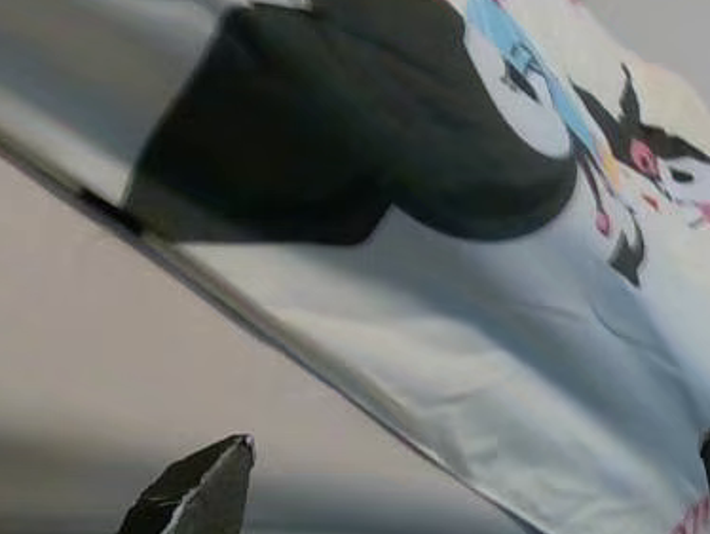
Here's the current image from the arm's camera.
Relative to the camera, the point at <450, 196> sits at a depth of twenty-six centimetres.
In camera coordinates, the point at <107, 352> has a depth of twenty-three centimetres.
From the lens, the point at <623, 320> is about thirty-three centimetres away.
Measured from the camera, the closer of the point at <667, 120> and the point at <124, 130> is the point at <124, 130>.
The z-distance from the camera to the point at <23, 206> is twenty-three centimetres.
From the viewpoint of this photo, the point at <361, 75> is twenty-three centimetres away.
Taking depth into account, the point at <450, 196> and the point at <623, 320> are twelve centimetres apart.
